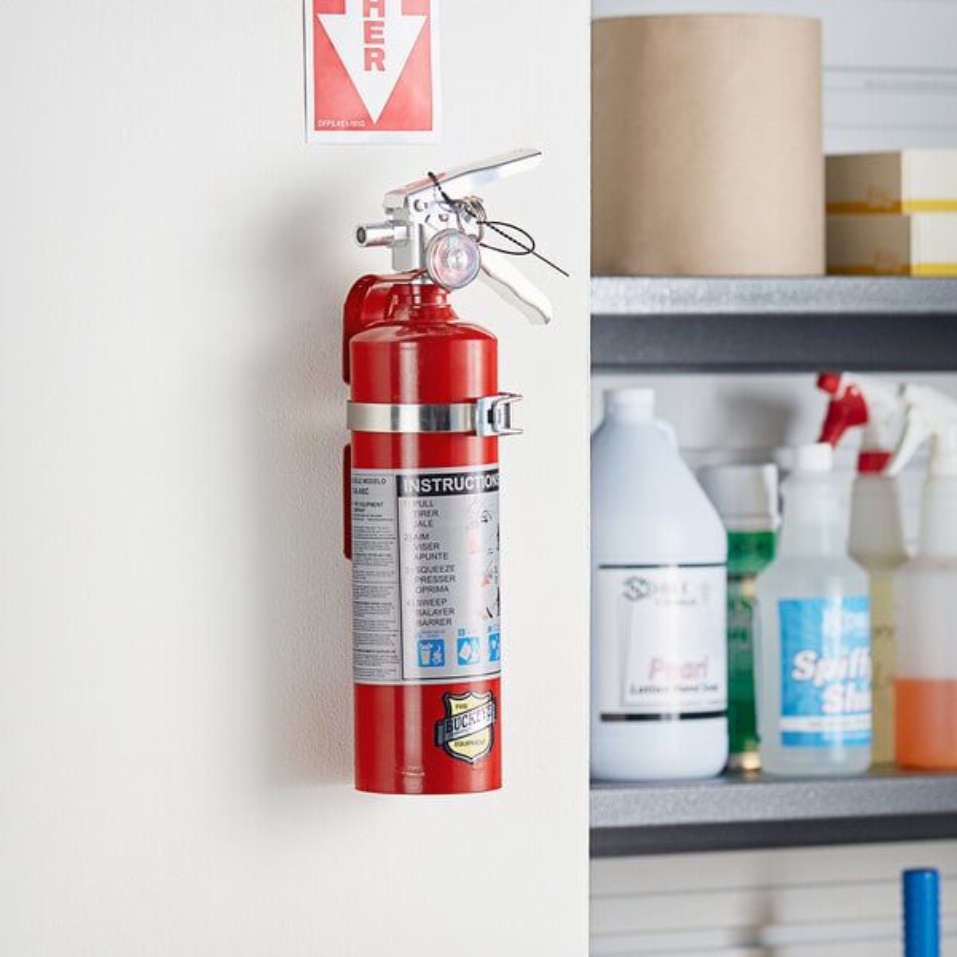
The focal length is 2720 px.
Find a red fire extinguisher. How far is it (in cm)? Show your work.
Position in the image: (429, 495)
Endpoints: (420, 791), (434, 174)
Span in pixels = sqrt((434 - 420)**2 + (791 - 174)**2) = 617 px
True span ~ 37.5 cm
Distance from the camera = focal length * true span / span in pixels = 2720 * 37.5 / 617 = 165.3 cm
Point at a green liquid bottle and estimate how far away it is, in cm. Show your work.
Position in the image: (744, 567)
Endpoints: (740, 767), (744, 468)
Span in pixels = sqrt((744 - 740)**2 + (767 - 468)**2) = 299 px
True span ~ 23.3 cm
Distance from the camera = focal length * true span / span in pixels = 2720 * 23.3 / 299 = 212.0 cm
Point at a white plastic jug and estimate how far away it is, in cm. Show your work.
Position in the image: (653, 603)
Endpoints: (640, 389), (665, 775)
Span in pixels = sqrt((665 - 640)**2 + (775 - 389)**2) = 387 px
True span ~ 28.5 cm
Distance from the camera = focal length * true span / span in pixels = 2720 * 28.5 / 387 = 200.3 cm
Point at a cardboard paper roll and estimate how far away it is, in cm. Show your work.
Position in the image: (707, 145)
Endpoints: (707, 15), (707, 273)
Span in pixels = 273 - 15 = 258 px
True span ~ 19.0 cm
Distance from the camera = focal length * true span / span in pixels = 2720 * 19.0 / 258 = 200.3 cm
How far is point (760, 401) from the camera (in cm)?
227.2
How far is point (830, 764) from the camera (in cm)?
204.4
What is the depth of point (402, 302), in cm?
167.4
